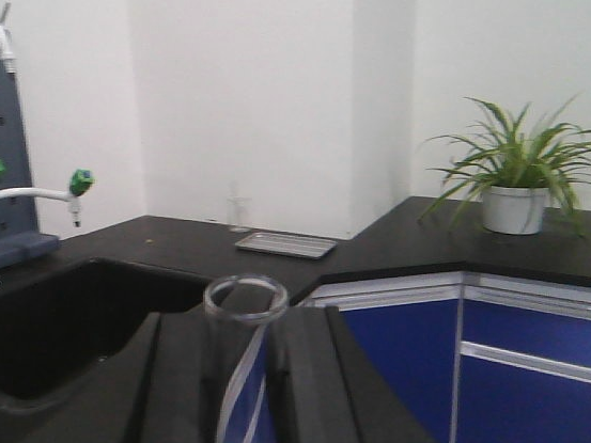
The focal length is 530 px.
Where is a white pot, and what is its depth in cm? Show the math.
Pixel: (512, 209)
Opposite edges: (514, 234), (515, 188)
Apparent size = √((515 - 514)² + (234 - 188)²) = 46 px
Physical size ≈ 12.6 cm
Distance = focal length · physical size / apparent size = 530 · 12.6 / 46 = 145.2 cm
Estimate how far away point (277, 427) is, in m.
0.089
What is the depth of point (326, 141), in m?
1.354
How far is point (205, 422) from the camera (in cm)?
8.2
